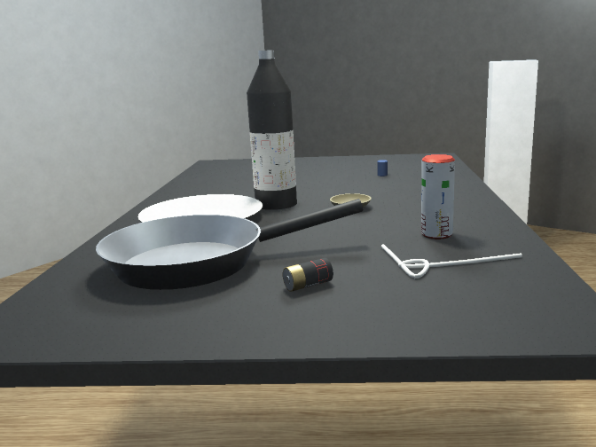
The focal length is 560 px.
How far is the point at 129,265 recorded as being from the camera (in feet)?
2.49

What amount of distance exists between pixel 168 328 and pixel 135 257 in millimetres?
266

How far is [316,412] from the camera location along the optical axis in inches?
69.07

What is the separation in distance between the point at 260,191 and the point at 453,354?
656mm

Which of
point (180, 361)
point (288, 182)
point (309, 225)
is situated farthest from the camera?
point (288, 182)

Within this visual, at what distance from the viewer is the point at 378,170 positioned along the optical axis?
1.40 m

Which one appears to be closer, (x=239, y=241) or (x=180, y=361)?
(x=180, y=361)

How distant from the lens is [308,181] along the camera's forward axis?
138.8cm

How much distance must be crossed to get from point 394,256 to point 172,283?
32.3 centimetres

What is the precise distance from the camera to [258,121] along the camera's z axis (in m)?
1.10

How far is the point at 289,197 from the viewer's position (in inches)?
45.46

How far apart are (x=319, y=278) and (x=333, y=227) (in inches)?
10.68

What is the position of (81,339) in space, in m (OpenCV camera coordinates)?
(-0.248, 0.132, 0.658)

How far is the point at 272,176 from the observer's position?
1131mm

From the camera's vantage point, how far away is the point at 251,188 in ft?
4.41

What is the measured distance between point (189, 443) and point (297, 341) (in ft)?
3.93

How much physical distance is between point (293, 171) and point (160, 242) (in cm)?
32.8

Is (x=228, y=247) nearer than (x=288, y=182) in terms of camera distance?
Yes

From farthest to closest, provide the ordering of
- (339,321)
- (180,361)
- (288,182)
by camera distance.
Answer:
(288,182), (339,321), (180,361)

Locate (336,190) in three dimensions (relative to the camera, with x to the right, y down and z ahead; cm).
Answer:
(8.8, -7.6, 128.5)

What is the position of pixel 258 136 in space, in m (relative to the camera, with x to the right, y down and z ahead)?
(-0.078, -0.172, 1.114)

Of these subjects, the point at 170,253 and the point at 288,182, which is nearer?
the point at 170,253

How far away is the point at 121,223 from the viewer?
1109 millimetres
